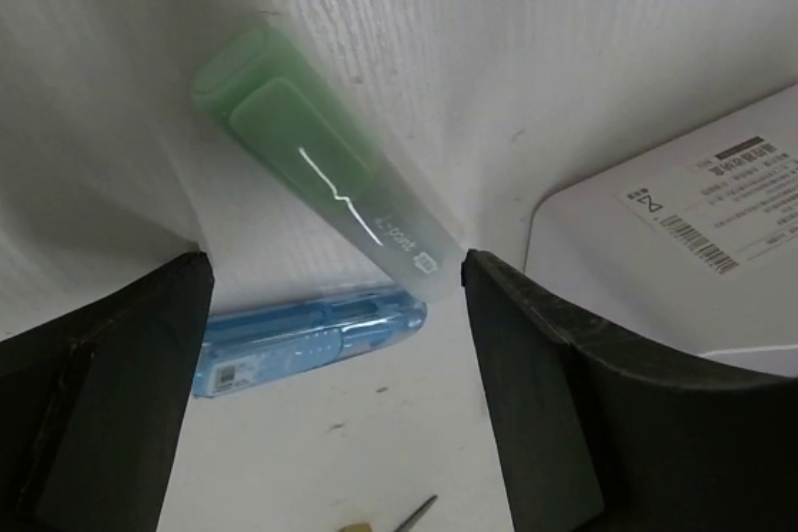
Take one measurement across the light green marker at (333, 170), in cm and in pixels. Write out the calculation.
Physical span ≈ 2.3 cm
Opposite edges: (305, 202), (369, 133)
Span in the image = √((369 - 305)² + (202 - 133)²) = 94 px
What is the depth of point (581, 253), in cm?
18.7
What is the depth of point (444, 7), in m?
0.129
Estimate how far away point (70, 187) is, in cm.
11.7
